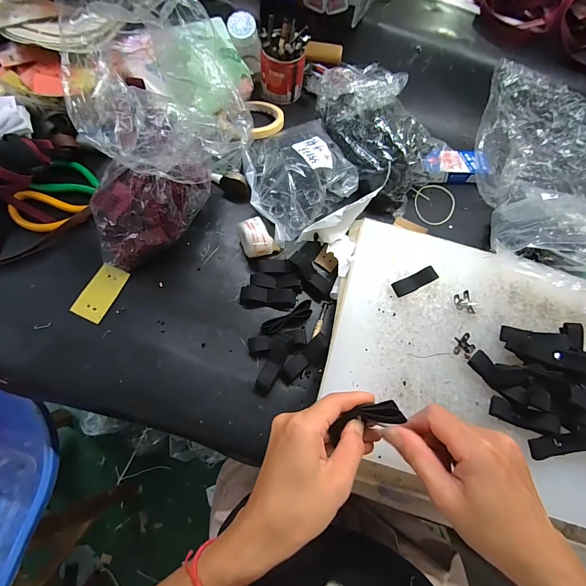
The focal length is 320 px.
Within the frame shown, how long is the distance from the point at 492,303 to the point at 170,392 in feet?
1.229

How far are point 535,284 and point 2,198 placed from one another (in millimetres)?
647

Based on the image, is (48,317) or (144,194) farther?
(48,317)

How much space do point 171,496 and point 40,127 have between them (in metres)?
0.932

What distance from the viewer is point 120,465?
35.65 inches

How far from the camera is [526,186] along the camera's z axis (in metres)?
0.469

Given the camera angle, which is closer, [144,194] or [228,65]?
[144,194]

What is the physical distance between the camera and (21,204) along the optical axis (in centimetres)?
39.0

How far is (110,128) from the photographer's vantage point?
0.282 meters

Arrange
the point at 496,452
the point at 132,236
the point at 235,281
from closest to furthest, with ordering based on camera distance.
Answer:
the point at 496,452, the point at 132,236, the point at 235,281

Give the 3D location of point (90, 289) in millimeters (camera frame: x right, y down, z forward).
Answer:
(-237, -5, 370)

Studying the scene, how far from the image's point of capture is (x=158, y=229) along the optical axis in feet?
1.157

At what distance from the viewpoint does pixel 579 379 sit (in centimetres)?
30.8

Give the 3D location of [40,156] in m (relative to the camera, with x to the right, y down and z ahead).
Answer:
(-0.296, -0.160, 0.371)

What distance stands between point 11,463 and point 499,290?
2.571 ft

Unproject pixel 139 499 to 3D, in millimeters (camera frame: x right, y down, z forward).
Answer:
(-435, 586, 896)

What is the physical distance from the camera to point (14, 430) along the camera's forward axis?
53.1 centimetres

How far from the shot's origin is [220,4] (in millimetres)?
422

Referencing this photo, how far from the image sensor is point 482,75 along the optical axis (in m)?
0.478

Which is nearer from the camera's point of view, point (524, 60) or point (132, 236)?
point (132, 236)

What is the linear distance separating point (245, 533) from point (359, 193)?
38.9 cm

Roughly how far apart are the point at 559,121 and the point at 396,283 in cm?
37.1

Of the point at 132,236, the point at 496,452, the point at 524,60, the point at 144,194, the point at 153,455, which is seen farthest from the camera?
the point at 153,455
